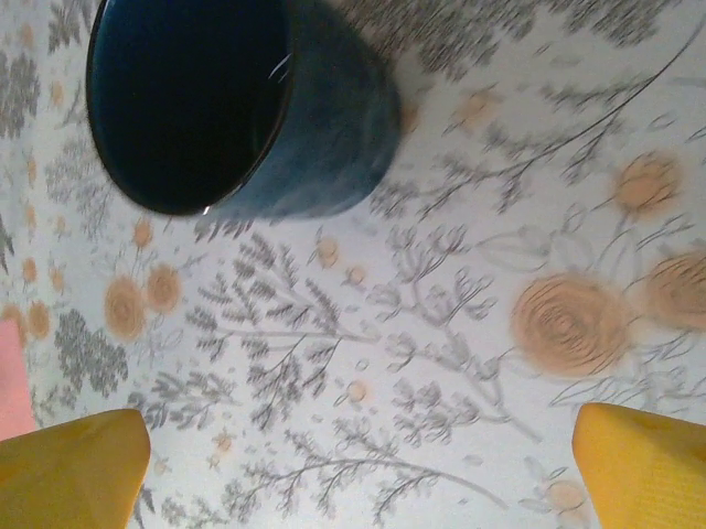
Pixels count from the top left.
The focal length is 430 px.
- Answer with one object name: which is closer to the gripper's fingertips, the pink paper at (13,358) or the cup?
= cup
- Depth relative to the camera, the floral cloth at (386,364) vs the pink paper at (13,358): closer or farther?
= closer
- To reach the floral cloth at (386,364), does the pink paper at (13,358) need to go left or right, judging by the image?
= right
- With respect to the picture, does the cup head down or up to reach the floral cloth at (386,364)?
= down
